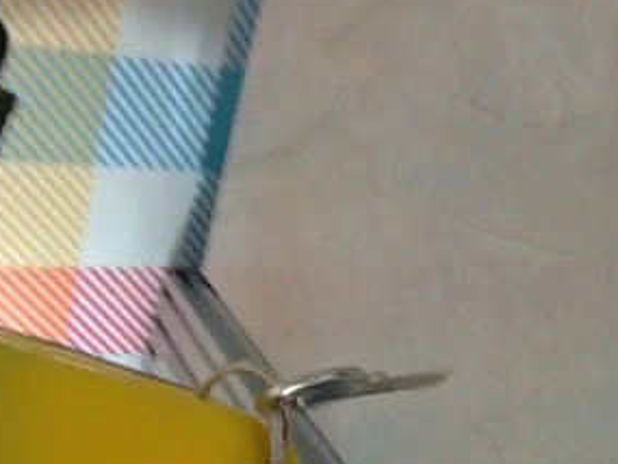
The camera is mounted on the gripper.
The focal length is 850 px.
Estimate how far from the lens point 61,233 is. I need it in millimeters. 657 mm.
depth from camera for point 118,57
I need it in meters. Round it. 0.61 m.
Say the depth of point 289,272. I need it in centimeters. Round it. 53 cm.
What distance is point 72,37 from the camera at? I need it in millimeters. 592 mm.
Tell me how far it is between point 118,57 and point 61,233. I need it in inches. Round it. 6 in.
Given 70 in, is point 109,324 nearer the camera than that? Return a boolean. True
